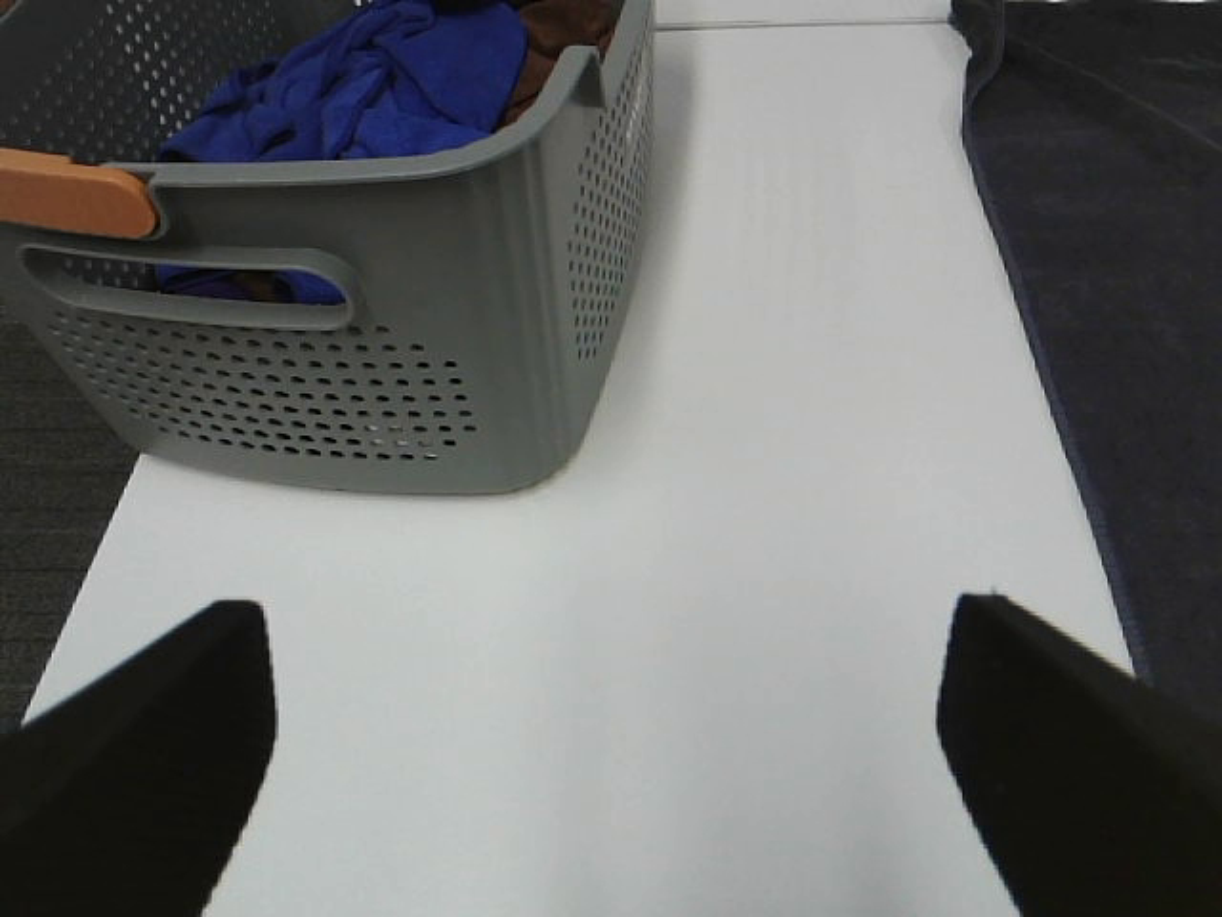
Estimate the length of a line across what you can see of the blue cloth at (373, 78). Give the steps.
Actual span ≈ 17.0 cm
Endpoints: (218, 88), (517, 70)
Apparent span = √((517 − 218)² + (88 − 70)²) = 300 px
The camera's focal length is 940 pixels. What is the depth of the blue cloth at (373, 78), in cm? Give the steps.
Depth = focal length × actual span ÷ apparent span = 940 × 17.0 ÷ 300 = 53.3 cm
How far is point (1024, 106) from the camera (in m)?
0.59
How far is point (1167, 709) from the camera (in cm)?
9.0
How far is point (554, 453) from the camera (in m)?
0.42
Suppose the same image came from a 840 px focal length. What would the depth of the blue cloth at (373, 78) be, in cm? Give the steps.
Depth = focal length × actual span ÷ apparent span = 840 × 17.0 ÷ 300 = 47.6 cm
